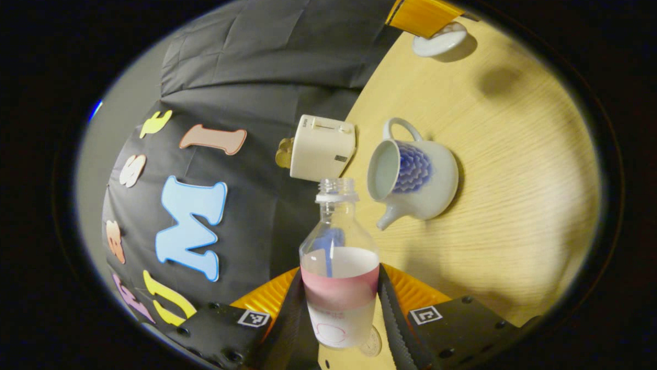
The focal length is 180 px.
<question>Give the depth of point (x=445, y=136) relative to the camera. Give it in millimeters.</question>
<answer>151 mm</answer>
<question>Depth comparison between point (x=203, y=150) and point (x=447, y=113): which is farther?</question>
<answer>point (x=203, y=150)</answer>
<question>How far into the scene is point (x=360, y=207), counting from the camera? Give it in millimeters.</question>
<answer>367 mm</answer>
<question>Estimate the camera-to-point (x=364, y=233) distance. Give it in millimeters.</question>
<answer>116 mm</answer>
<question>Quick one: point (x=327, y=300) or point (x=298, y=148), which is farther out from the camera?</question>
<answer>point (x=298, y=148)</answer>
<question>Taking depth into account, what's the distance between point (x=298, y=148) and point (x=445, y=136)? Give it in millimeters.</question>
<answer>345 mm</answer>
